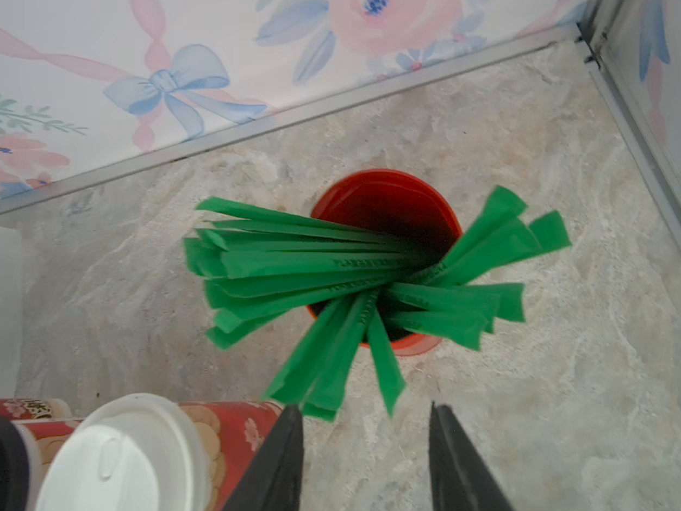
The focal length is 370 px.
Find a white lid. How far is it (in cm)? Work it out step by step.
Pixel: (125, 490)
Edges: (49, 468), (206, 468)
Apparent span = 206 - 49 = 157 px
Physical span ≈ 8.0 cm
Depth = focal length × physical span / apparent span = 370 × 8.0 / 157 = 18.9 cm
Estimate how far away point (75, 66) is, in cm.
38.4
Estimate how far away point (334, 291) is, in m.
0.21
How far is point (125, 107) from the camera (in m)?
0.44
